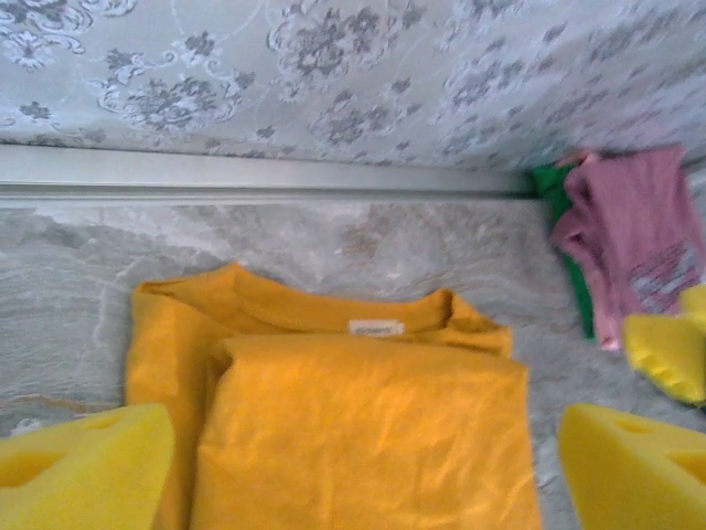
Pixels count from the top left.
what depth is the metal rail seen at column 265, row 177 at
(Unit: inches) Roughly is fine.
Approximately 11 inches
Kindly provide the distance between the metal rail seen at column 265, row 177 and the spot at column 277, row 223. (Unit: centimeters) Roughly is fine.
Approximately 3 centimeters
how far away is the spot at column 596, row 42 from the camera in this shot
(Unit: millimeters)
Approximately 254 millimeters
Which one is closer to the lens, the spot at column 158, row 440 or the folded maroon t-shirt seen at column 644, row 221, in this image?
The spot at column 158, row 440
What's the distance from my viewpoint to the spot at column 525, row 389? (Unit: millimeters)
Approximately 308 millimeters
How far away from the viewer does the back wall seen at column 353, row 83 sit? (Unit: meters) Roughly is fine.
Approximately 0.24 meters
